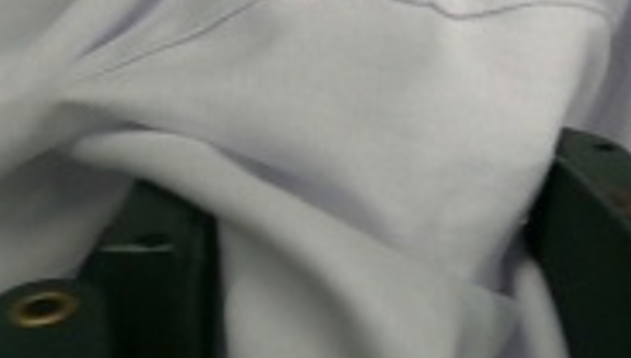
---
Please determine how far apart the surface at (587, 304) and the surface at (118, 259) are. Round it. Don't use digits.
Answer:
Five centimetres
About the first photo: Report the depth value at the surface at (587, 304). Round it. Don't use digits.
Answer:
Eight centimetres
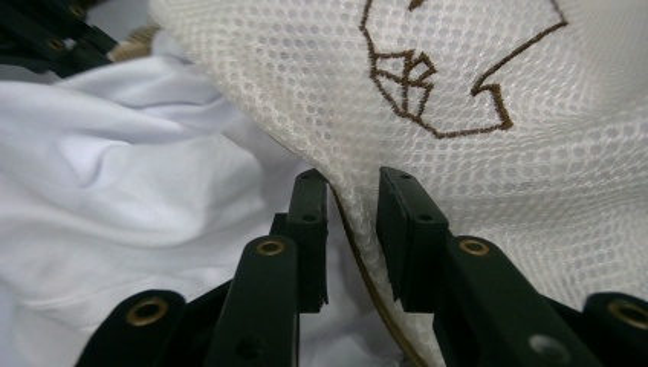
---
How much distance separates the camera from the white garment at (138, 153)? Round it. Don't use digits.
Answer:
Thirteen centimetres
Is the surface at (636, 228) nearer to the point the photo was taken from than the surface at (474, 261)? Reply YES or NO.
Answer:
NO
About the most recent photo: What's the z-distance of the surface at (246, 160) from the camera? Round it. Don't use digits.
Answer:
Thirteen centimetres
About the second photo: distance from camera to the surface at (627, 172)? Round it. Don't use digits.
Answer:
Thirteen centimetres
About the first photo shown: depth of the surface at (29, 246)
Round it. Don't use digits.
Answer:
Eleven centimetres
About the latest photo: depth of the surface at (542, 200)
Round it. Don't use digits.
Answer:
Thirteen centimetres
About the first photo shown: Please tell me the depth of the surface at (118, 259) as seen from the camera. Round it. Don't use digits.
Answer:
Seven centimetres
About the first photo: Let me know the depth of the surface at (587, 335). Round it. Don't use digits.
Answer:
Eight centimetres
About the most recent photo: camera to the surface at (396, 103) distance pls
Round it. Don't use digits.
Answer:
Fourteen centimetres
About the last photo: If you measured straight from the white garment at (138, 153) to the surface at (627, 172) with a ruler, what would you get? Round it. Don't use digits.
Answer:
Twenty centimetres
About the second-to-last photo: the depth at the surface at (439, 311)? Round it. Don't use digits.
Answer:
Eight centimetres
